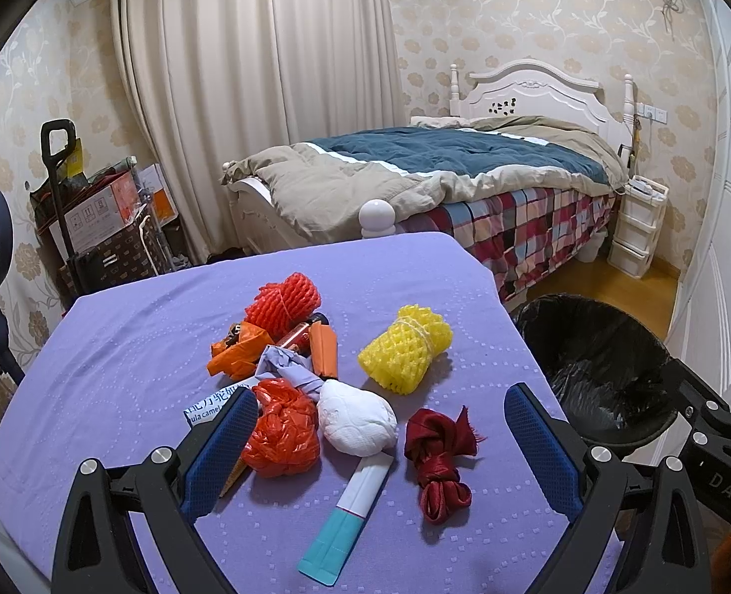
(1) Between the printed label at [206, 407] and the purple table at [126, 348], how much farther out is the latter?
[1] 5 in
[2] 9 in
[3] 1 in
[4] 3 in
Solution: 1
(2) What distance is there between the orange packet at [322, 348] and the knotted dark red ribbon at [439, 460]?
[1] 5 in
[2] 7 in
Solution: 1
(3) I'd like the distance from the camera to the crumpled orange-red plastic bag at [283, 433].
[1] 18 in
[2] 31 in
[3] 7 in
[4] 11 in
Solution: 3
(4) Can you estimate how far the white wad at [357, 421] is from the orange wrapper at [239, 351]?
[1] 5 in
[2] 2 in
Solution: 1
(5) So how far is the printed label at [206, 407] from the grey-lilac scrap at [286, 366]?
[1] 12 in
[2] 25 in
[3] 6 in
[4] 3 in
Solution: 4
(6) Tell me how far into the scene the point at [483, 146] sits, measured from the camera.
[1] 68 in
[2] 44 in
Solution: 2
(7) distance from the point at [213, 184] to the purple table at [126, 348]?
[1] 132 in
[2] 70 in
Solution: 2
